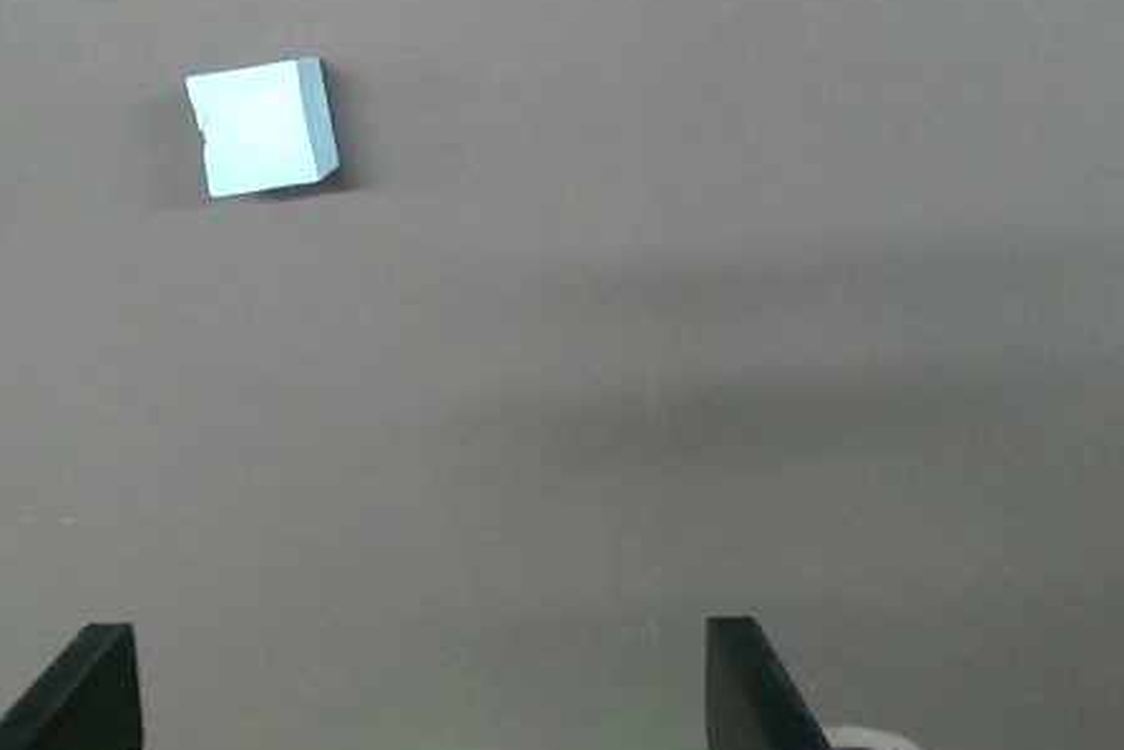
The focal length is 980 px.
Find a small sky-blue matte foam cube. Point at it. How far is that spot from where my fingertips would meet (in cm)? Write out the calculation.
Where the fingertips would meet: pixel (427, 684), depth ≈ 16.4 cm
Small sky-blue matte foam cube: pixel (265, 114), depth ≈ 49.4 cm
Forward = object depth - fingertip depth = 49.4 - 16.4 = 33.0 cm
Right of the fingertips ≈ -10.3 cm
Down from the fingertips ≈ -16.4 cm
Distance = sqrt(forward^2 + right^2 + down^2) = sqrt(33.0^2 + (-10.3)^2 + (-16.4)^2) = 38.3 cm
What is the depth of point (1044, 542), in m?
0.616
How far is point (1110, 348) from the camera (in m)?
0.579
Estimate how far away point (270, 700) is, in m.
0.658
